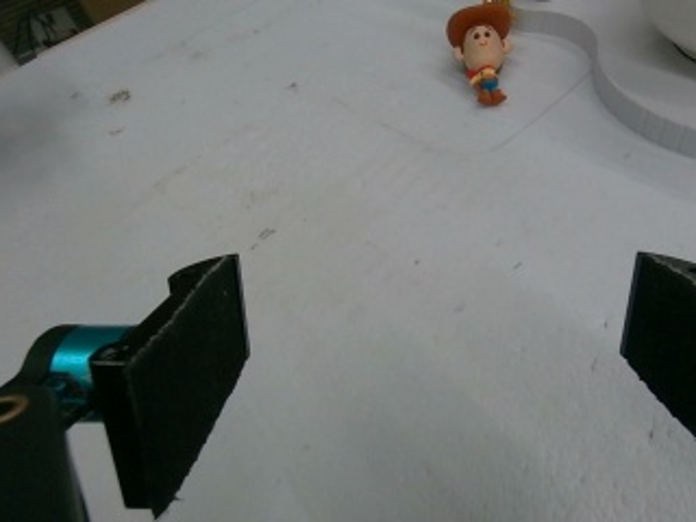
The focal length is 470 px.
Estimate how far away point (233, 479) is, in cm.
16.7
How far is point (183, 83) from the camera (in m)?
0.377
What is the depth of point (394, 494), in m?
0.154
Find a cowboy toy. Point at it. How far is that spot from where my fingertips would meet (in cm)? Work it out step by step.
Where the fingertips would meet: at (421, 288), depth ≈ 11.2 cm
Cowboy toy: at (479, 25), depth ≈ 29.5 cm
Ahead = object depth - fingertip depth = 29.5 - 11.2 = 18.3 cm
Right of the fingertips ≈ 5.1 cm
Down from the fingertips ≈ -15.4 cm
Total distance = √(ahead² + right² + down²) = √(18.3² + 5.1² + (-15.4)²) = 24.5 cm
